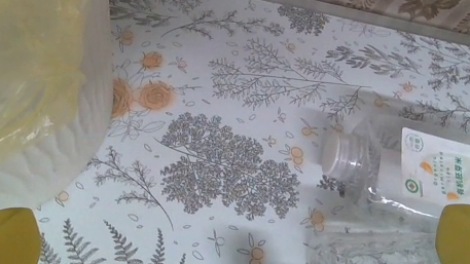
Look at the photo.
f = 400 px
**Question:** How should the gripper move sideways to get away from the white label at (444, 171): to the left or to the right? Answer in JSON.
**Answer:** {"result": "left"}

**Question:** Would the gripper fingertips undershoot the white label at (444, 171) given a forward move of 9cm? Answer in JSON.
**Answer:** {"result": true}

